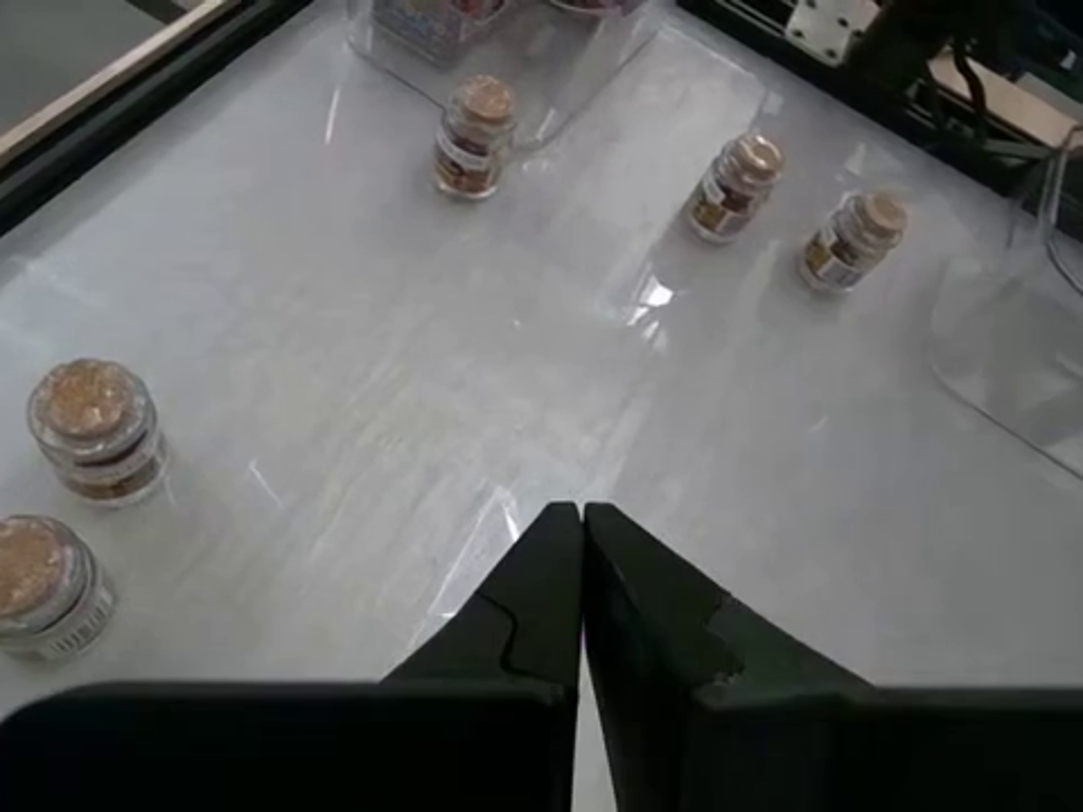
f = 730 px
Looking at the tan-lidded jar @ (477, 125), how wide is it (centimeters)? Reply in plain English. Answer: Measured across, the tan-lidded jar @ (477, 125) comes to 3.8 cm.
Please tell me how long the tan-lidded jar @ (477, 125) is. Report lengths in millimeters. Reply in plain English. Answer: The longest measurement of the tan-lidded jar @ (477, 125) is around 66 mm.
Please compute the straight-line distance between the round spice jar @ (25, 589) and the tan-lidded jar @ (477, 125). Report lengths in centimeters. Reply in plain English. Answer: The vector from the round spice jar @ (25, 589) to the tan-lidded jar @ (477, 125) has a length of 29.3 cm.
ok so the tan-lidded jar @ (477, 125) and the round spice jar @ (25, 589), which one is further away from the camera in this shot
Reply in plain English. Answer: Between the tan-lidded jar @ (477, 125) and the round spice jar @ (25, 589), the more distant from the lens is the tan-lidded jar.
